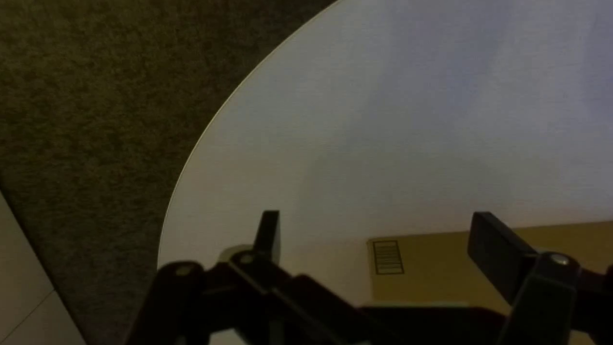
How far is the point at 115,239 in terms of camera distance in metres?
1.626

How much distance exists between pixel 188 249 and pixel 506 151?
0.533 metres

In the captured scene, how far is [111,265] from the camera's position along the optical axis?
169.8 cm

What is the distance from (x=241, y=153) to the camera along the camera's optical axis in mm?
541

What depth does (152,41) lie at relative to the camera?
124.1 centimetres

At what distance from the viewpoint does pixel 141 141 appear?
1401 mm

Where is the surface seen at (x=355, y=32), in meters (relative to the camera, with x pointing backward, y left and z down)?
(-0.446, -0.061, -0.176)

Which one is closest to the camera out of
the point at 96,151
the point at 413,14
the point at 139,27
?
the point at 413,14

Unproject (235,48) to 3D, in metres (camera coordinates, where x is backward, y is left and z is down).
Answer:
(-1.221, 0.245, -0.427)

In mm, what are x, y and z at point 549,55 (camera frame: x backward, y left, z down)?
(-433, -298, -143)

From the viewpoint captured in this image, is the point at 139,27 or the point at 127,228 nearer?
the point at 139,27

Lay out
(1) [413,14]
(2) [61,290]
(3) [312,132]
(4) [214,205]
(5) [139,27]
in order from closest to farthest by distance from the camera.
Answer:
1. (1) [413,14]
2. (3) [312,132]
3. (4) [214,205]
4. (5) [139,27]
5. (2) [61,290]

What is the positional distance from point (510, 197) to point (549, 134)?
0.104 metres

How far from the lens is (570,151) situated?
484 mm

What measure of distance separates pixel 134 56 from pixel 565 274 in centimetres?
142.1

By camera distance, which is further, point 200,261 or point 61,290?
point 61,290

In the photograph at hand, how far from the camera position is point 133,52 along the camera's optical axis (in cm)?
126.2

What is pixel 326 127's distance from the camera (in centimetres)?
50.8

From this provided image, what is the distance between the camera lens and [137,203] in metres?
1.530

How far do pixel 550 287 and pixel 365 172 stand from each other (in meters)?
0.442

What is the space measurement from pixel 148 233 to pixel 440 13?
152.8cm

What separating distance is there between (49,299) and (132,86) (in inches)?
45.76

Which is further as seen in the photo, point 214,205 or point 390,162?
point 214,205
